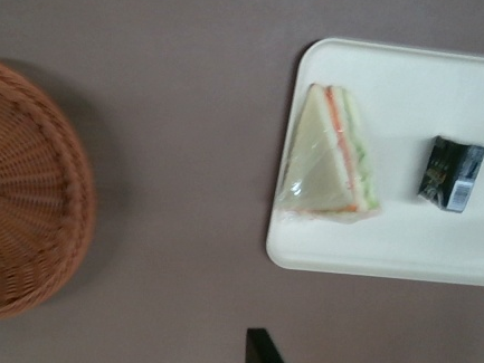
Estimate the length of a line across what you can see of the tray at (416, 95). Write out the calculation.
Actual span ≈ 27.2 cm
Edge pixels: (399, 277), (419, 50)
Span in pixels = sqrt((419 - 399)^2 + (277 - 50)^2) = 228 px
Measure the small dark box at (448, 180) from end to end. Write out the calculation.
Actual span ≈ 7.0 cm
Edge pixels: (440, 207), (460, 144)
Span in pixels = sqrt((460 - 440)^2 + (207 - 144)^2) = 66 px
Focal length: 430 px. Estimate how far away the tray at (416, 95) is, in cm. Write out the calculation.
Distance from the camera = focal length * actual span / span in pixels = 430 * 27.2 / 228 = 51.3 cm
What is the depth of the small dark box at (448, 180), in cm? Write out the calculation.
Distance from the camera = focal length * actual span / span in pixels = 430 * 7.0 / 66 = 45.6 cm
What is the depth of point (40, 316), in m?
0.55
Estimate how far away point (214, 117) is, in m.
0.48
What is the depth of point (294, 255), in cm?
53.0
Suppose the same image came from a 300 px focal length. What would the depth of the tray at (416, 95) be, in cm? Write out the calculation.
Distance from the camera = focal length * actual span / span in pixels = 300 * 27.2 / 228 = 35.8 cm
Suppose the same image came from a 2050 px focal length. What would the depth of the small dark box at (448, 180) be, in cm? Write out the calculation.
Distance from the camera = focal length * actual span / span in pixels = 2050 * 7.0 / 66 = 217.4 cm
